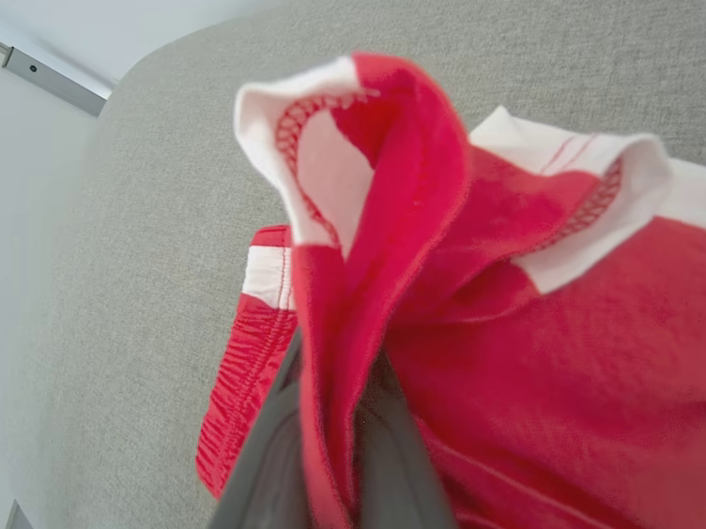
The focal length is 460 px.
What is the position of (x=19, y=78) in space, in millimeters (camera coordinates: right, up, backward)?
(-604, 337, -813)

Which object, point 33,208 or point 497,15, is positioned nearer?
point 497,15

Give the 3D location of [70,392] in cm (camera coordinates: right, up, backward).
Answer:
(-22.2, -10.1, -35.3)

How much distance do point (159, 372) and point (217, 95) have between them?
20.6 cm

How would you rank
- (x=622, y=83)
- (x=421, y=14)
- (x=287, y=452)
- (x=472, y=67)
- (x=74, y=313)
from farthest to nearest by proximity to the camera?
1. (x=74, y=313)
2. (x=421, y=14)
3. (x=472, y=67)
4. (x=622, y=83)
5. (x=287, y=452)

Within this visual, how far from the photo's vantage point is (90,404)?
1.066 feet

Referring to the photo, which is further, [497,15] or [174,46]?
[174,46]

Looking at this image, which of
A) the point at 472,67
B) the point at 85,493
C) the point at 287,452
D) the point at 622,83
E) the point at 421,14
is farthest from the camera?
the point at 85,493

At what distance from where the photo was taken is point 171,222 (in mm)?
319

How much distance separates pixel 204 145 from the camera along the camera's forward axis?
12.94 inches

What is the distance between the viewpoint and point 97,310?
356mm

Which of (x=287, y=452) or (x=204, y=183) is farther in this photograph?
(x=204, y=183)

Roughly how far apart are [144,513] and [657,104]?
0.32m

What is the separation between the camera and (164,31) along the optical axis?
27.05 inches

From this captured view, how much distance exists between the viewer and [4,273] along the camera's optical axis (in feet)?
2.73

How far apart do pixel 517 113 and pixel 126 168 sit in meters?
0.34

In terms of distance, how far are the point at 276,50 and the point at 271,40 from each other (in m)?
0.01

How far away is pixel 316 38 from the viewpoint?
0.30m

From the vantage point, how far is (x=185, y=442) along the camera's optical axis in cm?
24.6

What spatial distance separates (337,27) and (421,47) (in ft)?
0.26

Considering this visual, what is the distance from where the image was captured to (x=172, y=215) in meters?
0.32

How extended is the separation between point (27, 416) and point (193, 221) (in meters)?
0.27

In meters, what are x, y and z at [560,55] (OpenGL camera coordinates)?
(0.085, 0.085, -0.189)
